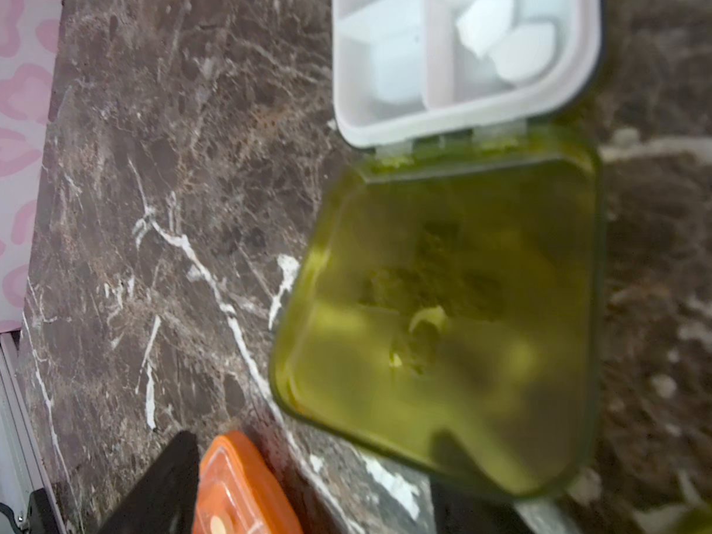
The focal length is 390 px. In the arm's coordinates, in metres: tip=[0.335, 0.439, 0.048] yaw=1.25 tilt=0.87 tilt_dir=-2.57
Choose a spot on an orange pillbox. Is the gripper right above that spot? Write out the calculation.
Orange pillbox: at (245, 513)
Going straight down, the gripper lands at: (393, 406)
Error right in the image ≈ -0.058 m
Error up in the image ≈ -0.050 m
Image right, in the arm's axes = (cos(yaw), sin(yaw)) = (cos(1.25), sin(1.25)) = (0.315, 0.949)
Image up, in the arm's axes = (-sin(yaw), cos(yaw)) = (-0.949, 0.315)
Move = error right * image right + error up * image up = -0.058 * (0.315, 0.949) + (-0.050) * (-0.949, 0.315) = (0.029, -0.071) m
Goal = tip + move = (0.335, 0.439) + (0.029, -0.071) = (0.364, 0.368) m
Length of the move = sqrt(0.029^2 + (-0.071)^2) = 0.077 m
Lined up (within 0.02 m)? 0.077 >= 0.02, so no
